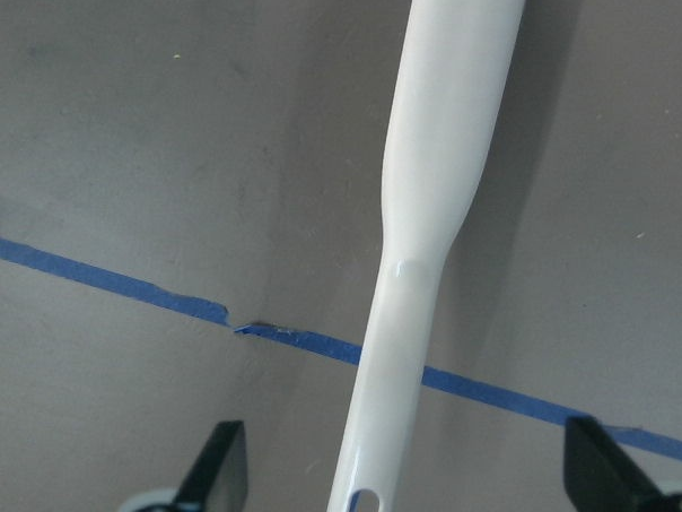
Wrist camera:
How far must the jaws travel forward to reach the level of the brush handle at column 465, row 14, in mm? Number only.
33
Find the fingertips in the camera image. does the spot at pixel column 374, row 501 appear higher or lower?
lower
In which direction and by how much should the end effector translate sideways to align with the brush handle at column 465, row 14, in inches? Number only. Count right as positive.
1
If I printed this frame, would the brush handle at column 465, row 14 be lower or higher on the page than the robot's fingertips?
higher
